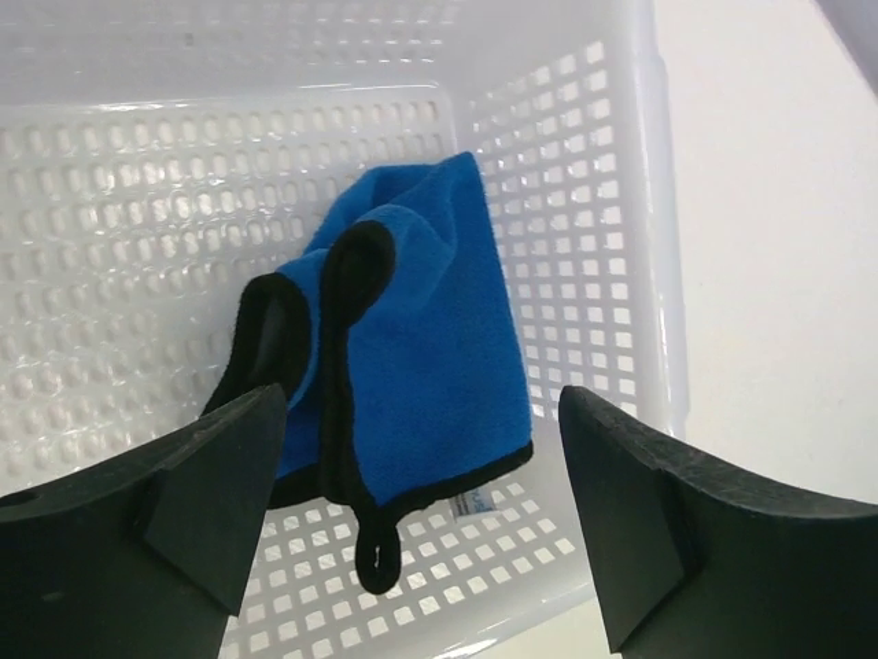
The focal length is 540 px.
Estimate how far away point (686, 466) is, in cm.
8.7
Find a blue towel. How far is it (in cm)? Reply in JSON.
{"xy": [406, 390], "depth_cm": 24.3}
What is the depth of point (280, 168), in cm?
24.9
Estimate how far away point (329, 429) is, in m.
0.215
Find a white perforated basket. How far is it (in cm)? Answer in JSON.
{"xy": [184, 136], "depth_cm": 23.3}
